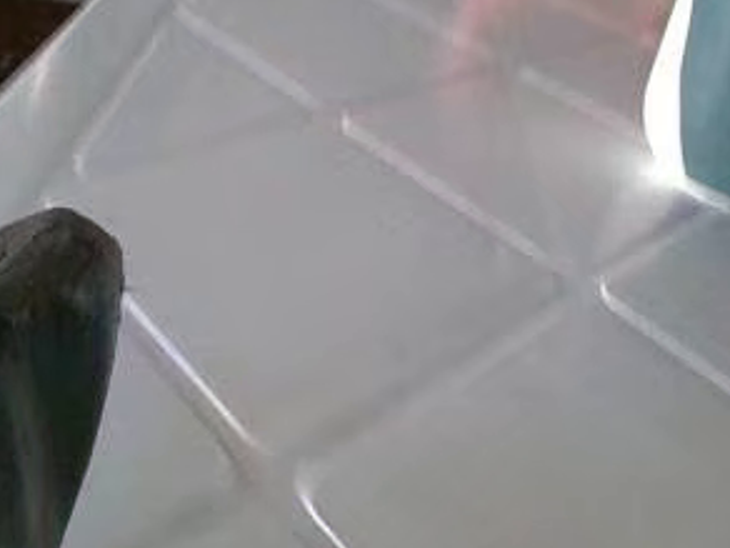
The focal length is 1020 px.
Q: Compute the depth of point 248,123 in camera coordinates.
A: 307 millimetres
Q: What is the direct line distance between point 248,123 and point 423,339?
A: 111 millimetres
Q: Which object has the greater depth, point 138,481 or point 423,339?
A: point 423,339
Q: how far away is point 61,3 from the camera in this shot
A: 433 millimetres
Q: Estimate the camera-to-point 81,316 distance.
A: 89 millimetres
